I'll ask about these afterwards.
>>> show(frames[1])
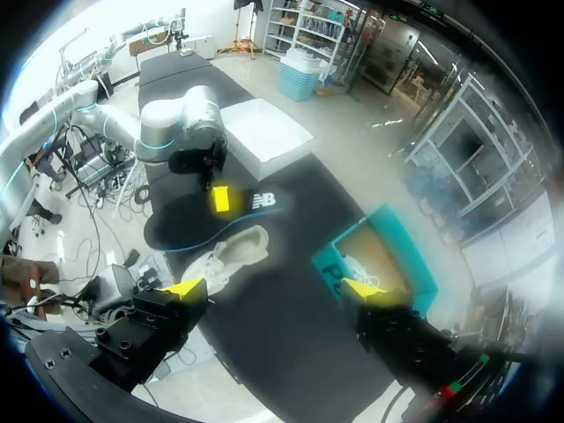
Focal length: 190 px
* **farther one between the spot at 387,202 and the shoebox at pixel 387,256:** the spot at 387,202
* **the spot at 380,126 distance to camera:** 101.9 inches
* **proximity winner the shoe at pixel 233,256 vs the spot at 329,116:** the shoe at pixel 233,256
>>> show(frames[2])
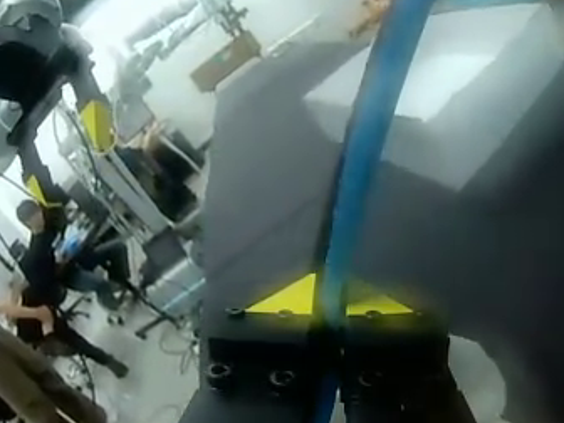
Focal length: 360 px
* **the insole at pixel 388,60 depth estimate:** 2.4 inches
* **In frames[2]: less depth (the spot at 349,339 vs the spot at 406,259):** the spot at 349,339
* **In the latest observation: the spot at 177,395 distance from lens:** 64.4 inches
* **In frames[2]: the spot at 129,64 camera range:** 50.4 inches
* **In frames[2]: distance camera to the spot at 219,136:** 54.4 inches
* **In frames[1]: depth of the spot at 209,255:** 20.2 inches
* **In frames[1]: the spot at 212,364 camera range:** 33.6 inches
